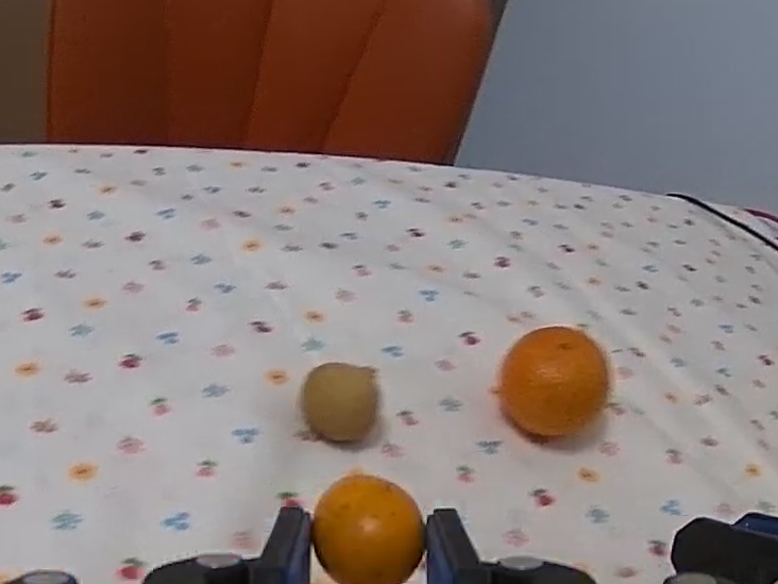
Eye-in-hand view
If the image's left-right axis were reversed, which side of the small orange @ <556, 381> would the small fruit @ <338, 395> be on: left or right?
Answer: right
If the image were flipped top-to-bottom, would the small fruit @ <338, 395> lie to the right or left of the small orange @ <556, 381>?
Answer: left
